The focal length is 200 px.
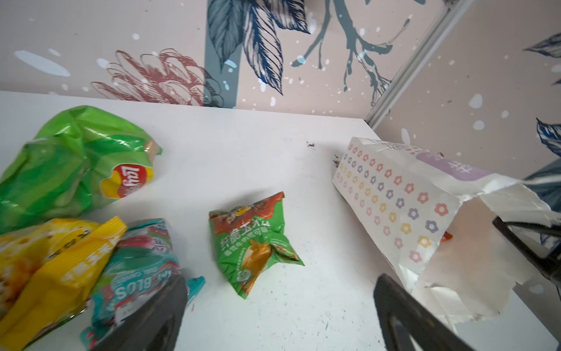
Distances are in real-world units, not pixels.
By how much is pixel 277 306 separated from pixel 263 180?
8.60 inches

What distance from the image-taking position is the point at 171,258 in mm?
238

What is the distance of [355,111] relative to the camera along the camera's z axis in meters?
0.770

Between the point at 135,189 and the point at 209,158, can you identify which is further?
the point at 209,158

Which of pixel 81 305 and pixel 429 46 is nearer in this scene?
pixel 81 305

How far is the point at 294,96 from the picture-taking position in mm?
623

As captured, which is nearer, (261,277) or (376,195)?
(261,277)

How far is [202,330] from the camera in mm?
240

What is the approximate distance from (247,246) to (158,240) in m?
0.113

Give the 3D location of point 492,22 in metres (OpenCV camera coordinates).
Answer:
(0.546, -0.356, 0.502)

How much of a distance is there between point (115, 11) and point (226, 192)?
36.3 cm

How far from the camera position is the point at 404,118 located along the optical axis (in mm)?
715

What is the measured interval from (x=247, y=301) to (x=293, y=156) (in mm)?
319

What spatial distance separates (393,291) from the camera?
8.0 centimetres

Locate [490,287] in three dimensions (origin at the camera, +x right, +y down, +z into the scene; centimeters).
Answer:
(30.0, 15.5, 27.9)

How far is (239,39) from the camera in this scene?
1.502 feet

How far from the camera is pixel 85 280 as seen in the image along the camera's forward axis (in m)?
0.172
